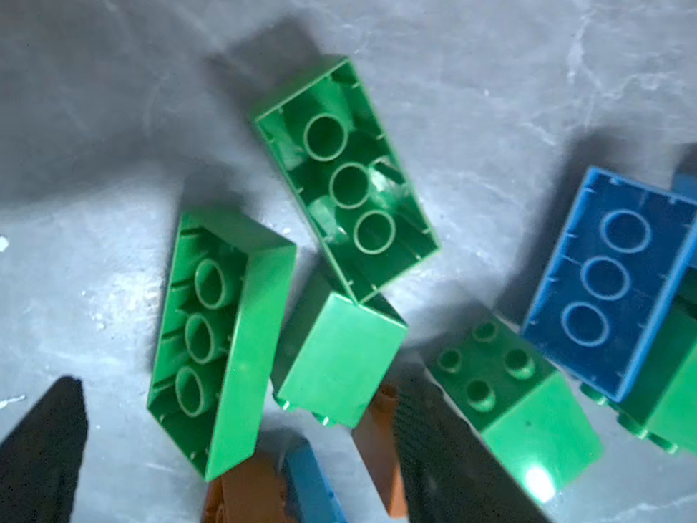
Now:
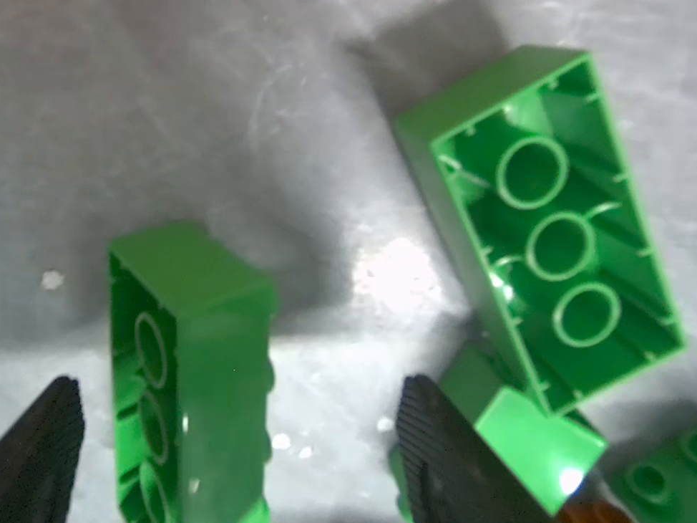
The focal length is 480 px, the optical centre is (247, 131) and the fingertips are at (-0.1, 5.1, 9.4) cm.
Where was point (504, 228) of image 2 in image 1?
[316, 177]
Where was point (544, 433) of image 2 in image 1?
[363, 322]
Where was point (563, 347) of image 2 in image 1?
[362, 255]
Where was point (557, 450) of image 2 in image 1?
[373, 335]
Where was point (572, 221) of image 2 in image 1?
[356, 167]
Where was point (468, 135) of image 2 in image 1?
[280, 114]
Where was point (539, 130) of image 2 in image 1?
[328, 109]
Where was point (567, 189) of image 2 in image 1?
[351, 146]
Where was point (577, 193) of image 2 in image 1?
[363, 151]
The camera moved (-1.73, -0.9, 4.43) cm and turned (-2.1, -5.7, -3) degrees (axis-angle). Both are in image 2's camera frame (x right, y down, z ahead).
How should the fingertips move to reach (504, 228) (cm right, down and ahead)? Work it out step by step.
Same point in image 1: (316, 177)
Lens distortion: small
Corrected for the turn = (316, 177) rotated by (2.1, 5.7, 3) degrees = (363, 165)
Parallax in x = 363 - 504 = -141 px
Pixels from centre = 363 - 247 = 116 px
Depth = (focal length * move right - pixels from centre * move ahead) / parallax = (480 * (-1.73) - 116 * 4.43) / (-141) = (-830.4 - 513.88) / (-141) = -1344.28 / (-141) = 9.5 cm
Right of the camera = (x - centre x) * depth / focal length = (504 - 247) * 9.5 / 480 = 5.1 cm
Down from the camera = (y - centre y) * depth / focal length = (228 - 131) * 9.5 / 480 = 1.9 cm
Offset = (right, down, depth) - fingertips = (5.1, 1.9, 9.5) - (-0.1, 5.1, 9.4) = (5.2, -3.2, 0.1) cm
Between the fingers? no
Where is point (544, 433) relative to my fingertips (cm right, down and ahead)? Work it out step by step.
Same point in image 1: (363, 322)
Lens distortion: small
Corrected for the turn = (363, 322) rotated by (2.1, 5.7, 3) degrees = (403, 314)
Parallax in x = 403 - 544 = -141 px
Pixels from centre = 403 - 247 = 156 px
Depth = (focal length * move right - pixels from centre * move ahead) / parallax = (480 * (-1.73) - 156 * 4.43) / (-141) = (-830.4 - 691.08) / (-141) = -1521.48 / (-141) = 10.8 cm
Right of the camera: about 6.7 cm
Down from the camera: about 6.4 cm
Offset = (right, down, depth) - fingertips = (6.7, 6.4, 10.8) - (-0.1, 5.1, 9.4) = (6.8, 1.3, 1.4) cm
Between the fingers? no
